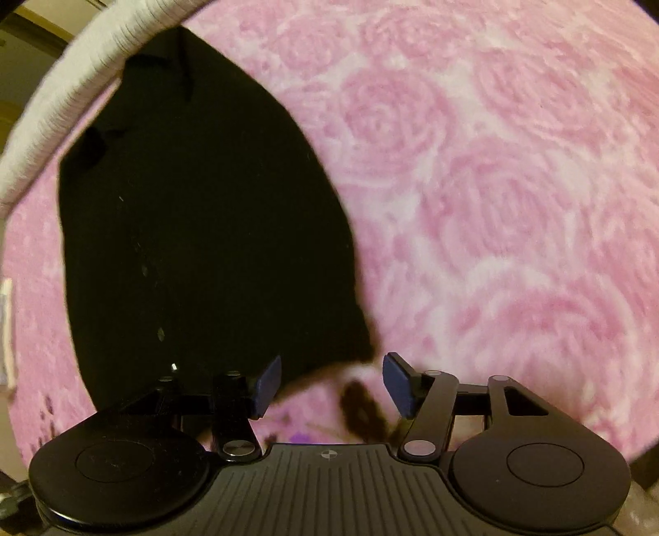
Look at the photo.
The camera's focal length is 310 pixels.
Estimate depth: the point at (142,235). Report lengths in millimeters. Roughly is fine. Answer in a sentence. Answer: From where the picture was taken, the point at (142,235) is about 289 mm away.
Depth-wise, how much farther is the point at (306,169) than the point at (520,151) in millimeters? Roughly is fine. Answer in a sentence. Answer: From the camera, the point at (306,169) is more distant than the point at (520,151) by 59 mm.
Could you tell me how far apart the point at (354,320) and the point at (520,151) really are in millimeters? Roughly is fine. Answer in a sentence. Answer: Going straight from the point at (354,320) to the point at (520,151) covers 179 mm.
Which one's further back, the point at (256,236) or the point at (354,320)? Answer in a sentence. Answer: Of the point at (256,236) and the point at (354,320), the one with the larger depth is the point at (256,236).
